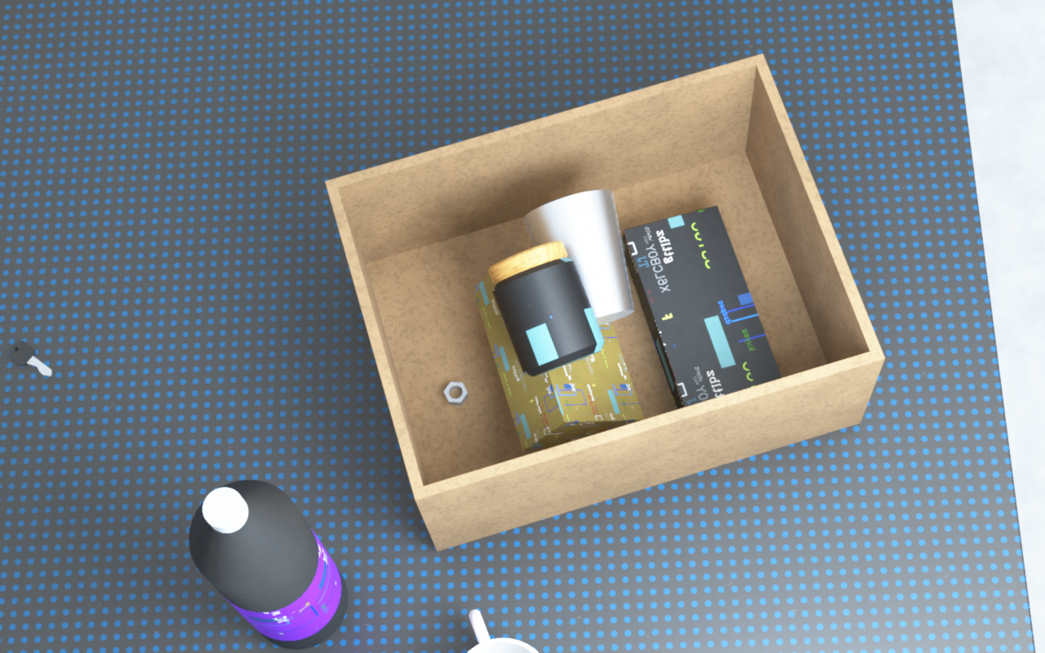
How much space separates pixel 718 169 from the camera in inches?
66.71

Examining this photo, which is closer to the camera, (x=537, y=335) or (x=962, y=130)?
(x=537, y=335)

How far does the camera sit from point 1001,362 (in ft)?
7.841

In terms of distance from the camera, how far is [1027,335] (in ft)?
7.880

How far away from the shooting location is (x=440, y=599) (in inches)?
61.47

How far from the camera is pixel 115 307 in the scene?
1683 millimetres

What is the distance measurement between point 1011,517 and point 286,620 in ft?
2.101

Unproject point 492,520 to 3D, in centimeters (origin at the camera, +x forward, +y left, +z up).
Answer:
(153.8, 2.6, -16.9)

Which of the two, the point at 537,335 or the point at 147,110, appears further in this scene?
the point at 147,110

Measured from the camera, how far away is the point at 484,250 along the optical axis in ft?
5.505

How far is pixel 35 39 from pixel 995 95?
139.2cm

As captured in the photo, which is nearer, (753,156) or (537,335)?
(537,335)

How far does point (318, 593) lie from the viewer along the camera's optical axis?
1447 mm

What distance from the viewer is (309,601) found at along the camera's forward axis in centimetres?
143.9

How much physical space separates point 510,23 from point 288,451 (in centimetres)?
49.1

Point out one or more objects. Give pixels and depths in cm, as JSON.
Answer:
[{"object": "cup", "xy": [589, 247], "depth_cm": 151.7}, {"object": "box", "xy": [698, 307], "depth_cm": 159.9}]

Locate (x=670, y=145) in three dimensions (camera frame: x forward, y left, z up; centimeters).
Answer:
(164.0, -13.8, 16.9)
